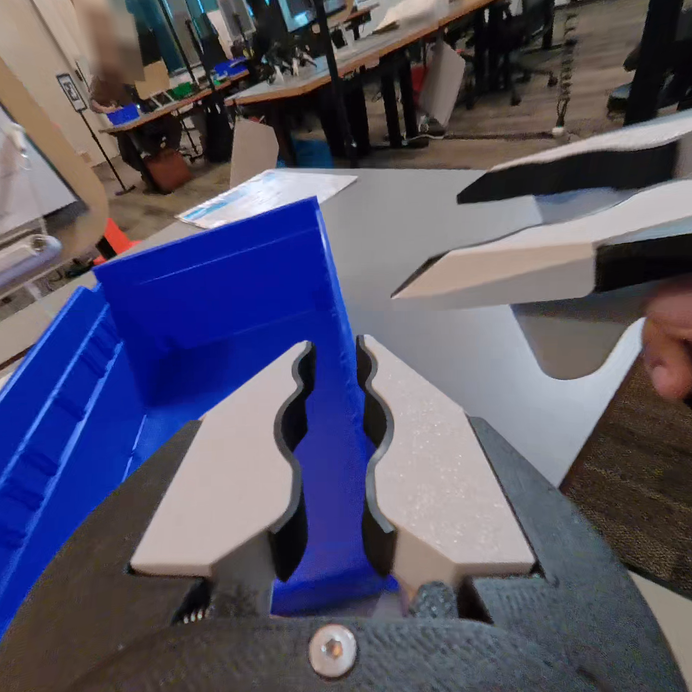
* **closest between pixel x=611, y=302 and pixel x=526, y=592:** pixel x=526, y=592
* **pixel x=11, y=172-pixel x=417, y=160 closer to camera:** pixel x=11, y=172
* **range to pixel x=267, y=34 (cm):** 325.8
